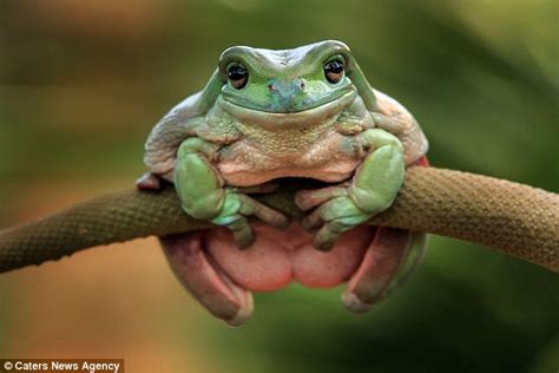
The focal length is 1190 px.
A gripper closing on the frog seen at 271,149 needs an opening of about 70 millimetres.
